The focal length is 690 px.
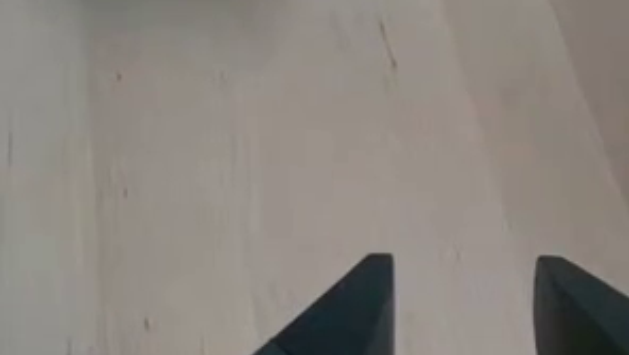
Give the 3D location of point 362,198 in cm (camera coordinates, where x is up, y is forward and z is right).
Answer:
(-0.8, 25.0, 1.8)

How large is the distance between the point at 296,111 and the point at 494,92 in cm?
7.9

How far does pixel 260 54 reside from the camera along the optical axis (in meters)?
0.276

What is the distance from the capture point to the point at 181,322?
22.9cm

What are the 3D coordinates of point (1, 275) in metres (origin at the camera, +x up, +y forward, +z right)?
(-0.032, 0.234, -0.100)

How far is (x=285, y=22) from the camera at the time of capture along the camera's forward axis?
28.4 centimetres

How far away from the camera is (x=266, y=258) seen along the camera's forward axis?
23.9 centimetres

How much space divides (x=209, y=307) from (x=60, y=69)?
4.31 inches

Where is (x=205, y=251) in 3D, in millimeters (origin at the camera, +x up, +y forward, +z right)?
(-25, 239, -36)

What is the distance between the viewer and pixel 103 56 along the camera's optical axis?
273 millimetres

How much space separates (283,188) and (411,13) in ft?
0.316

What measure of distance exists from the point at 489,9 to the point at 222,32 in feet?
0.369

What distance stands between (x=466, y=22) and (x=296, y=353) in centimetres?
24.1

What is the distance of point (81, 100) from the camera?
26.4 centimetres

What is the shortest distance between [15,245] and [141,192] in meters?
0.043

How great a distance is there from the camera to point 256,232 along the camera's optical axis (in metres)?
0.243

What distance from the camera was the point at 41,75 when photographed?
268 mm

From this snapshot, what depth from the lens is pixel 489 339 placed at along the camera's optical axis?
0.227 m
